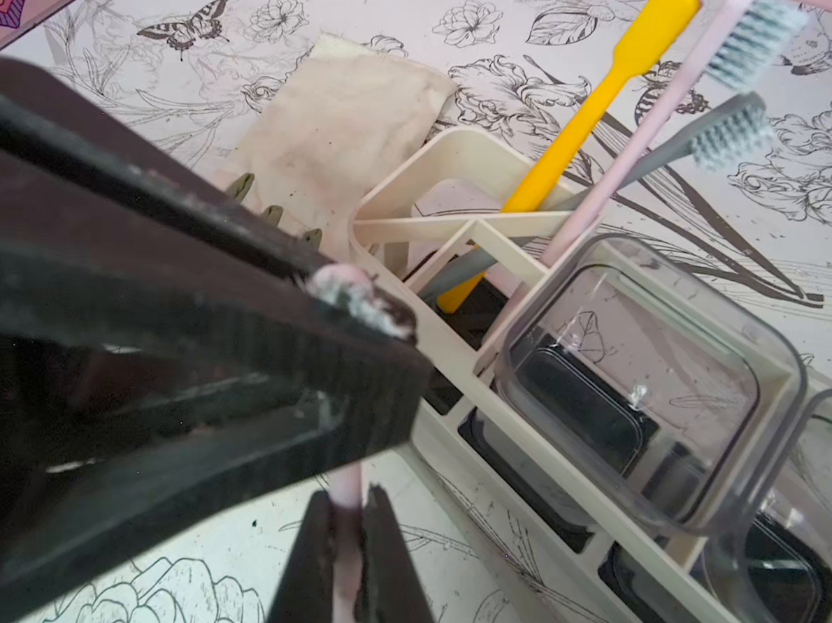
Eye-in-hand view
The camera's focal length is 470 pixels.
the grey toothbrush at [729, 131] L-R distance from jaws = Right 0.12m.
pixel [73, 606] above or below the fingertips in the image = Below.
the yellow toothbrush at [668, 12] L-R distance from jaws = Right 0.09m.
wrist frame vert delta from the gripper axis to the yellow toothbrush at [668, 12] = Up 0.08m.
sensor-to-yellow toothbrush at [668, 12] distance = 0.14m.
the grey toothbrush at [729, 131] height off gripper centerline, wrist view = Up 0.05m.
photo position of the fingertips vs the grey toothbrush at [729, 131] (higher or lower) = Lower.
